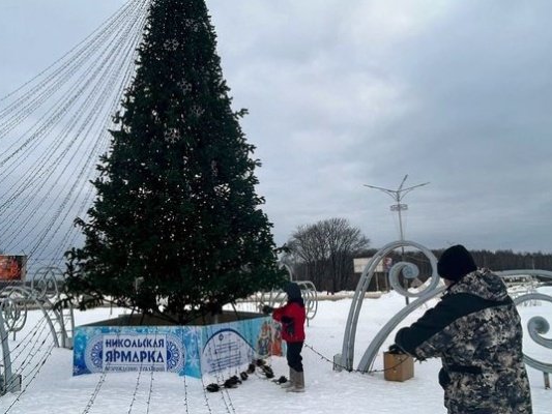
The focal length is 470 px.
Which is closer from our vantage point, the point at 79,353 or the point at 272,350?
the point at 79,353

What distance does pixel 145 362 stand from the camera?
28.4 feet

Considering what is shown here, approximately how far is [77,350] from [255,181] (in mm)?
5044

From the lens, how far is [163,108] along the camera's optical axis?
1031cm

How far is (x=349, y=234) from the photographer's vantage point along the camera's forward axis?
226 feet

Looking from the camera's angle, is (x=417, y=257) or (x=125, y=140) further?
(x=417, y=257)

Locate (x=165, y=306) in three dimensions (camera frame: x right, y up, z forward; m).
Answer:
(-2.39, -2.15, 9.90)

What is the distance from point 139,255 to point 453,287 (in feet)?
23.0

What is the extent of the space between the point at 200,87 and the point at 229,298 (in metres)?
4.76

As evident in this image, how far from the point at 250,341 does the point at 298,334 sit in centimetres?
233

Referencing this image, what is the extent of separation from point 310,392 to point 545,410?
3.35m

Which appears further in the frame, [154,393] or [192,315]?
[192,315]

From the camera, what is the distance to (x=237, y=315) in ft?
37.2

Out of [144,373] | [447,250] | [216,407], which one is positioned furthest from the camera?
[144,373]

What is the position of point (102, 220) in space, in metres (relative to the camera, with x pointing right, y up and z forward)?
(-3.62, -0.29, 9.50)

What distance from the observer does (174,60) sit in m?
10.5

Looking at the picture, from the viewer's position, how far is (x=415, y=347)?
10.3 feet

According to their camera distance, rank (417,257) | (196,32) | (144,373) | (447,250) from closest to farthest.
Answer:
1. (447,250)
2. (144,373)
3. (196,32)
4. (417,257)

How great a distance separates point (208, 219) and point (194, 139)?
1910 mm

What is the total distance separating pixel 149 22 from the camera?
10720 mm

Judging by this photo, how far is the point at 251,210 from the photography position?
10227 mm

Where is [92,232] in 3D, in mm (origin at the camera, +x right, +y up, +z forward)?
(-3874, -535, 9638)

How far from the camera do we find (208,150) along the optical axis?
10.0 metres
